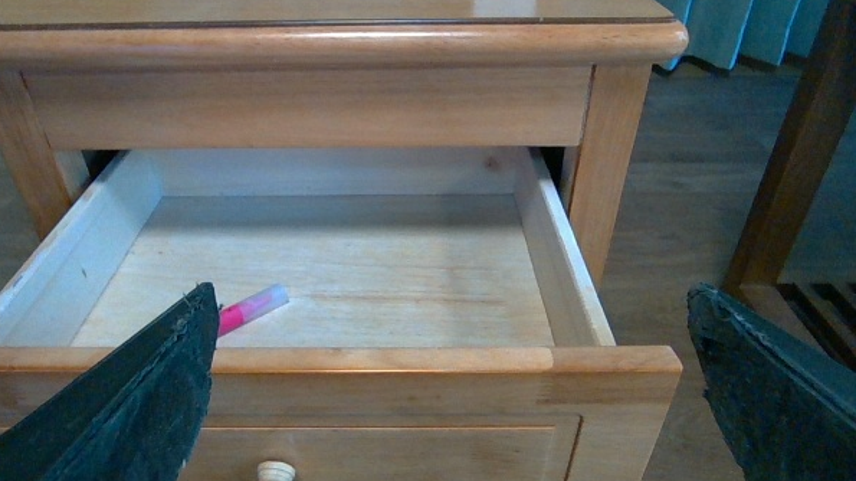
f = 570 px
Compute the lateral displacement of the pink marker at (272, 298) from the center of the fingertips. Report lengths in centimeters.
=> 9.9 cm left
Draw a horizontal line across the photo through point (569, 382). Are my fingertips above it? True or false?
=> true
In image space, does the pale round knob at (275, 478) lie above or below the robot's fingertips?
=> below
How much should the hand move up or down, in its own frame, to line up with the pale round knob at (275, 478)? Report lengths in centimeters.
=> 19.0 cm down
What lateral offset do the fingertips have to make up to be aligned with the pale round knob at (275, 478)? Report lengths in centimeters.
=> 6.5 cm left
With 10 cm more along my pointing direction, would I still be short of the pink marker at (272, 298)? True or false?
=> true
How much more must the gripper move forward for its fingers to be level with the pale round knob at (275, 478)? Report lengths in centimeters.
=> 8.3 cm
